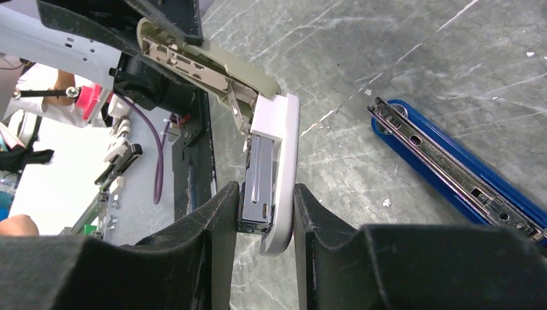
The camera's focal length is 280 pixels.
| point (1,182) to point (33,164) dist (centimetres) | 25 |
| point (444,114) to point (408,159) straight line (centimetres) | 5 |
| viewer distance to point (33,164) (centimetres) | 248 |
